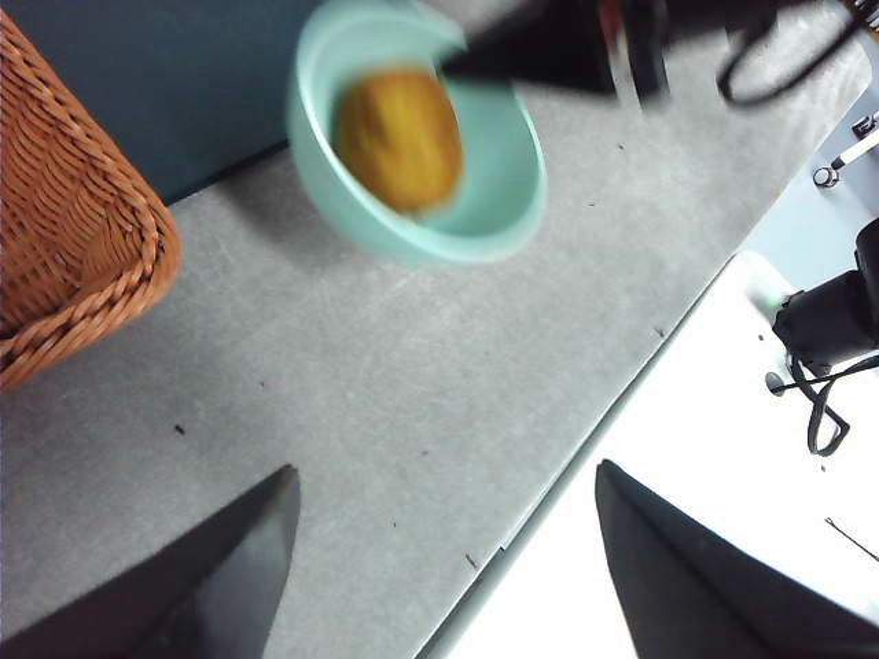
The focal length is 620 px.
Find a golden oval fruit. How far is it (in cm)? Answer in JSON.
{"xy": [400, 137], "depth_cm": 30.4}
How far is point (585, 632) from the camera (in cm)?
33.8
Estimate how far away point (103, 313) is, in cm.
23.3
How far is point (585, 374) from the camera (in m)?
0.403
